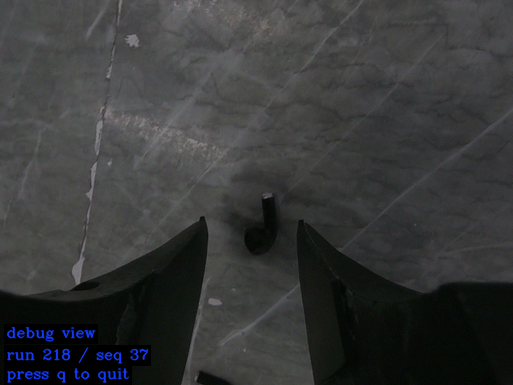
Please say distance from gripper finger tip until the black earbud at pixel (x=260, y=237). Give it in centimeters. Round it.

1cm

